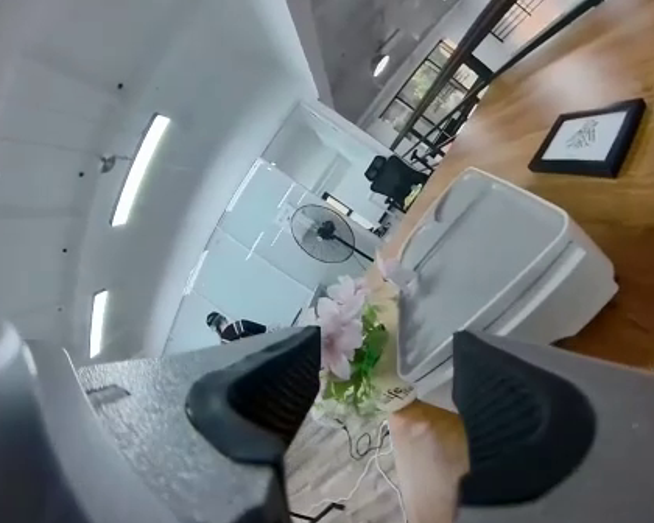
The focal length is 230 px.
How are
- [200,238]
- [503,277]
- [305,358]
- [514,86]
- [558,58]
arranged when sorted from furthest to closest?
[200,238] → [514,86] → [558,58] → [503,277] → [305,358]

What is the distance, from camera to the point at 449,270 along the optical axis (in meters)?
0.230

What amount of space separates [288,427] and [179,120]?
361.5cm

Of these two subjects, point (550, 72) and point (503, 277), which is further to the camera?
point (550, 72)

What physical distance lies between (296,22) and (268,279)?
116.79 inches

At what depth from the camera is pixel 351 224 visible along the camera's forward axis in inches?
110.44

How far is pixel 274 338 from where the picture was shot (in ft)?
0.279

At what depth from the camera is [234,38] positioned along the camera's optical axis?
7.152 ft

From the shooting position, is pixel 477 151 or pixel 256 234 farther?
pixel 256 234

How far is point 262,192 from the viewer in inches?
123.56

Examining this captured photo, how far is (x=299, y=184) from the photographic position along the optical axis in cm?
304.0

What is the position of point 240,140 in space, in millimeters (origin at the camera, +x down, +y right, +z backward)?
(-1594, -1250, -2977)

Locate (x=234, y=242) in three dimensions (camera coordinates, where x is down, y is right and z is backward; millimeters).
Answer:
(-247, -1311, -3342)

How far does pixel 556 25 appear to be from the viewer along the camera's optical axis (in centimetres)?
28.1

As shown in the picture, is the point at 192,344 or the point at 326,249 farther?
the point at 192,344

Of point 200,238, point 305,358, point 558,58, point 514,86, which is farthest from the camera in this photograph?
point 200,238

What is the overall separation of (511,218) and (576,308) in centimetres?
9.4

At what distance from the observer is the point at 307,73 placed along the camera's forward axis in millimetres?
2179

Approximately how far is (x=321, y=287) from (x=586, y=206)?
10.379ft

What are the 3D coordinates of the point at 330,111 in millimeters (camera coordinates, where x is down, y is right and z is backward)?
(-1954, -20, -2723)

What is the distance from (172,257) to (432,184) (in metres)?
3.965

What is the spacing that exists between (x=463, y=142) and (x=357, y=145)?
8.260 ft

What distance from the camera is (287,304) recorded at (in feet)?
11.171
